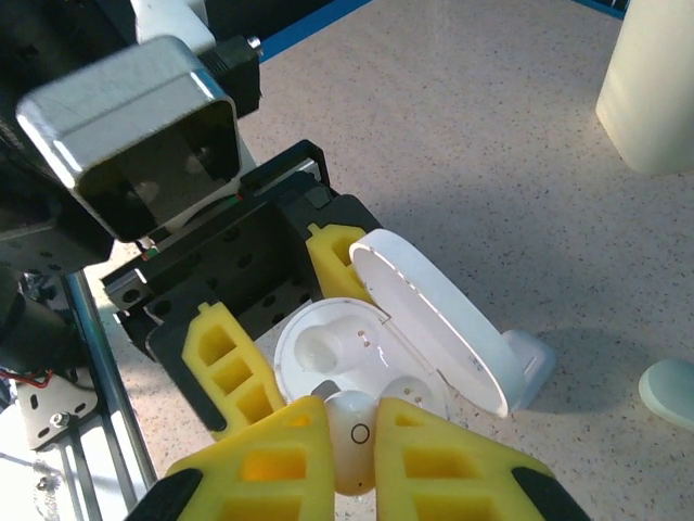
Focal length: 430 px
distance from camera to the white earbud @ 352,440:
0.09 m
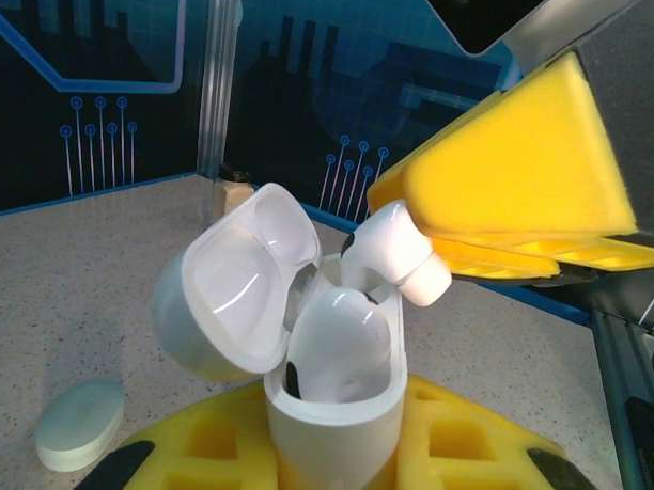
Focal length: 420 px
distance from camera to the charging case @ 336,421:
0.05 m
